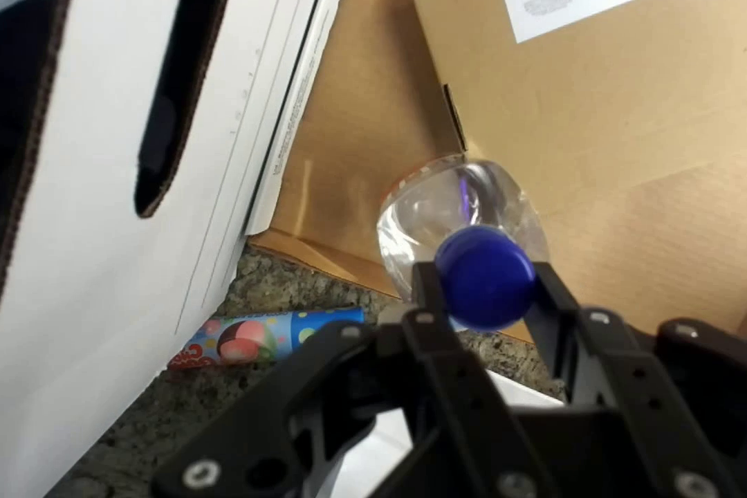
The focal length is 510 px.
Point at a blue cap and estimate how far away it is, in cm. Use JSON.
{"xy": [485, 265], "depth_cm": 14.4}
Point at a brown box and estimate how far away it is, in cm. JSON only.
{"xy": [651, 115], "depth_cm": 31.9}
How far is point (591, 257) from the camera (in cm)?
38.7
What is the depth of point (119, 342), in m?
0.186
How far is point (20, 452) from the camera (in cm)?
14.0
